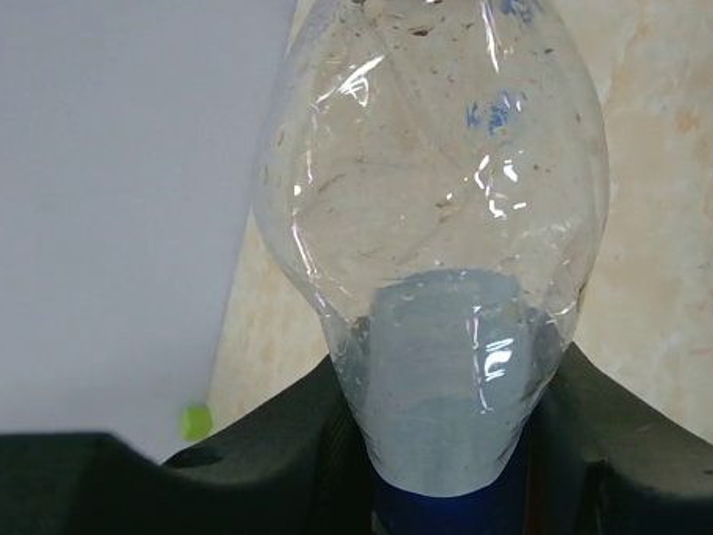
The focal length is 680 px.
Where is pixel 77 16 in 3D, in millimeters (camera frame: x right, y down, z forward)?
(-241, -221, 625)

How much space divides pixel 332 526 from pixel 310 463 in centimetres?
1.3

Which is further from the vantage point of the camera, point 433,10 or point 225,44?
point 225,44

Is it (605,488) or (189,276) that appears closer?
(605,488)

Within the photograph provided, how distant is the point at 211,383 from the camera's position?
772mm

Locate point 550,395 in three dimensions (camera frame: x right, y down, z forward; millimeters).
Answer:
(29, 19, 98)

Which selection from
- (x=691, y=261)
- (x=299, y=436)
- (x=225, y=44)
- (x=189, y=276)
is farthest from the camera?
(x=189, y=276)

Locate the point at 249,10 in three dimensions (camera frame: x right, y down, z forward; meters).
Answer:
(-0.105, -0.259, 0.693)

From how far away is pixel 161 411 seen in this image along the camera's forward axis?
29.90 inches

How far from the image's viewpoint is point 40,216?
65.4cm

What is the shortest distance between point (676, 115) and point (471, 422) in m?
0.279

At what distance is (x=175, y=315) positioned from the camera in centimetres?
73.9

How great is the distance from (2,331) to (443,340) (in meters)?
0.665

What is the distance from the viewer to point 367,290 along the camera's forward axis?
8.9cm

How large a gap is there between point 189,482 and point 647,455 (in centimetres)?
5.1

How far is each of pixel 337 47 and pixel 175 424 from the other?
732 millimetres

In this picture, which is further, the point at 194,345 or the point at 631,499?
the point at 194,345

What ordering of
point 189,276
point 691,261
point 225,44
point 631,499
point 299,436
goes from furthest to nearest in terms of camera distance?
point 189,276
point 225,44
point 691,261
point 299,436
point 631,499

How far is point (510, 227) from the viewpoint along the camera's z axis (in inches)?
3.42

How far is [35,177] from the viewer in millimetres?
644

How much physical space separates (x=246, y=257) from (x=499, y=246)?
25.88 inches

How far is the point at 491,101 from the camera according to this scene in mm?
87

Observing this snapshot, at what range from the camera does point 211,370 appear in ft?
2.542
